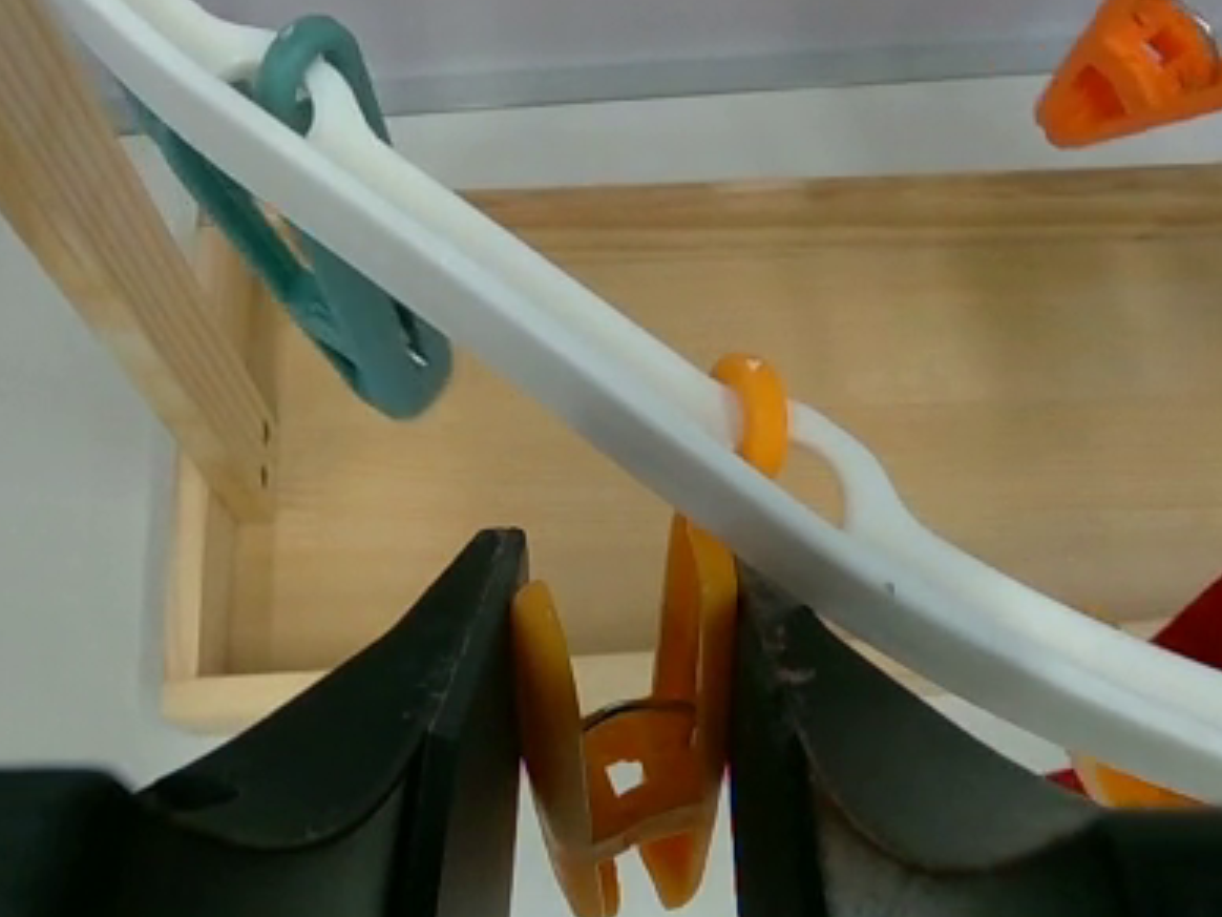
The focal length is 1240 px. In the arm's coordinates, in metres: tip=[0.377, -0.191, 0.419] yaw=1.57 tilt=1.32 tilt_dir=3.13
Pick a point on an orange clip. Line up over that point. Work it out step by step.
Orange clip: at (640, 735)
Spot straight below the gripper: (616, 563)
Error right in the picture ≈ 0.002 m
Error up in the picture ≈ -0.022 m
Picture right, in the arm's axes = (cos(yaw), sin(yaw)) = (cos(1.57), sin(1.57)) = (0.001, 1.000)
Picture up, in the arm's axes = (-sin(yaw), cos(yaw)) = (-1.000, 0.001)
Move = error right × picture right + error up × picture up = 0.002 × (0.001, 1.000) + (-0.022) × (-1.000, 0.001) = (0.022, 0.002) m
New position = tip + move = (0.377, -0.191) + (0.022, 0.002) = (0.399, -0.189) m
Length of the move = √(0.022² + 0.002²) = 0.022 m
Lined up before the move (within 0.02 m)? 0.022 ≥ 0.02, so no
